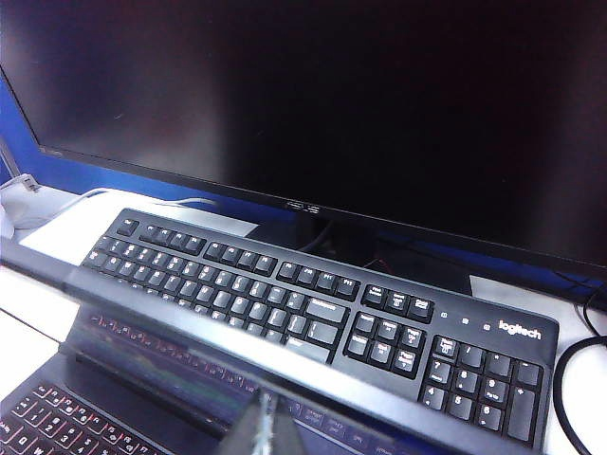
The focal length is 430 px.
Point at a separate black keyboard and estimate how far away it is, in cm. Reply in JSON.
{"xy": [467, 355], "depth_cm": 32.5}
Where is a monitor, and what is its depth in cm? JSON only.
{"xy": [446, 120], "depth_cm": 24.4}
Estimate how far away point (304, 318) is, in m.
0.37
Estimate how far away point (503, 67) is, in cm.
21.5
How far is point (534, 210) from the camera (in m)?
0.25
